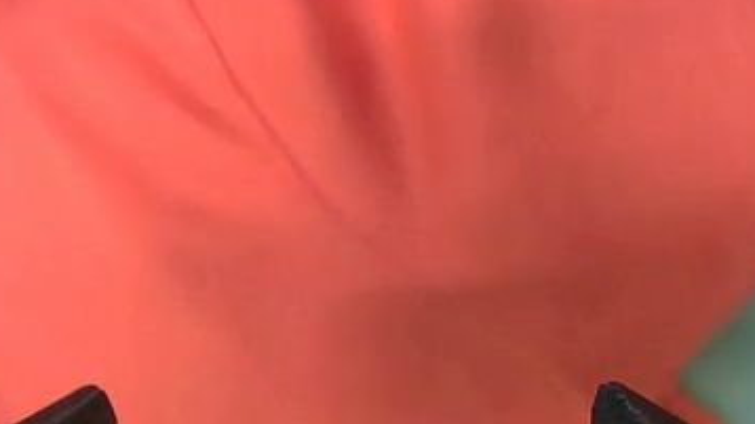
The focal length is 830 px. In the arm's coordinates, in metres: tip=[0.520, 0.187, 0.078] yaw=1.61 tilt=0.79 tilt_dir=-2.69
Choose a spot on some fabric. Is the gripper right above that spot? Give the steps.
Fabric: at (349, 121)
Going straight down, the gripper lands at: (444, 337)
Offset right in the picture ≈ -0.024 m
Offset up in the picture ≈ 0.052 m
Picture right, in the arm's axes = (cos(yaw), sin(yaw)) = (cos(1.61), sin(1.61)) = (-0.039, 0.999)
Picture up, in the arm's axes = (-sin(yaw), cos(yaw)) = (-0.999, -0.039)
Move = offset right × picture right + offset up × picture up = -0.024 × (-0.039, 0.999) + 0.052 × (-0.999, -0.039) = (-0.051, -0.026) m
New position = tip + move = (0.520, 0.187) + (-0.051, -0.026) = (0.469, 0.161) m
Length of the move = √((-0.051)² + (-0.026)²) = 0.057 m
Lined up (within 0.02 m)? 0.057 ≥ 0.02, so no
